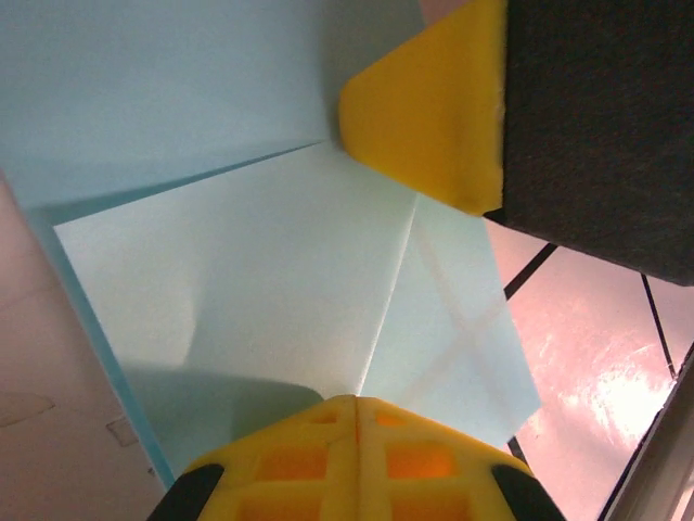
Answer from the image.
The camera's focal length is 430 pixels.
Prompt: For this image, determine the depth of the sheet at x=249, y=282. Tell me briefly.
Response: 84 mm or so.

Prompt: Which one is more in the foreground, point x=460, y=180 or point x=320, y=45? Answer in a sentence.
Response: It looks like point x=460, y=180 is nearer.

Prompt: Is point x=53, y=343 at less than 40 mm from the camera?
Response: No.

Prompt: If you measured straight from point x=414, y=131 to the sheet at x=249, y=282 with a ruler, what would you get? Tell me briefly.
Response: Close to 42 mm.

Prompt: Next: point x=113, y=248 or point x=600, y=481, which is closer to the camera? Tell me briefly.
Response: Point x=113, y=248, by the look of it.

Prompt: Find the distance between point x=414, y=131 and the camera. Tell me briefly.
Response: 75 mm from the camera.

